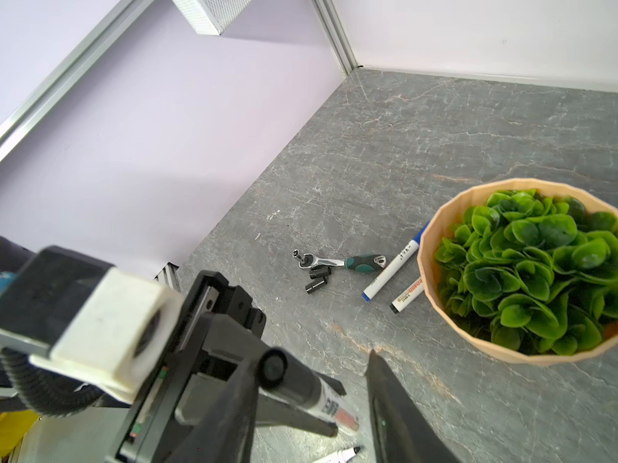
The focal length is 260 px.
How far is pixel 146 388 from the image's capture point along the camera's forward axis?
14.2 centimetres

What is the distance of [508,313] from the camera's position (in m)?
0.19

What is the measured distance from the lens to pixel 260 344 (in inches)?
5.94

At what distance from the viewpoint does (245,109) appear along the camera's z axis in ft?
2.09

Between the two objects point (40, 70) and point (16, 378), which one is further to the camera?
point (40, 70)

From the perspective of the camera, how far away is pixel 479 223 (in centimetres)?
22.3

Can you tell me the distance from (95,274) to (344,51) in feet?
2.54

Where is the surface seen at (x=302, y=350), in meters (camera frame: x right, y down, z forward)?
(-0.009, 0.165, 0.391)

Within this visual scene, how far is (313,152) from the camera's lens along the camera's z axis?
0.61 meters

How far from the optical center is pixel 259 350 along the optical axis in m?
0.15

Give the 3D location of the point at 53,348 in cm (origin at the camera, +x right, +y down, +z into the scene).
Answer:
(-7.7, 3.3, 8.1)

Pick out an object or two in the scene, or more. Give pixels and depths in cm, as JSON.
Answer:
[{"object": "potted plant", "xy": [535, 268], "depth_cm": 18.4}, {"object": "green-handled wrench", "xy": [338, 262], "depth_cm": 42.2}, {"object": "blue-capped pen", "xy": [390, 268], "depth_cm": 36.3}, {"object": "black-capped pen", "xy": [406, 298], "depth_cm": 33.3}]

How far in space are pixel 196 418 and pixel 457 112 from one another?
1.702ft

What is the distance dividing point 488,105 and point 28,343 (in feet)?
1.81

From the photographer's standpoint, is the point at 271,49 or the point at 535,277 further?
the point at 271,49

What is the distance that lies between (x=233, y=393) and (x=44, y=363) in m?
0.07

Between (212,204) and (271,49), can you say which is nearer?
(271,49)

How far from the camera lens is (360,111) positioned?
59.0 centimetres
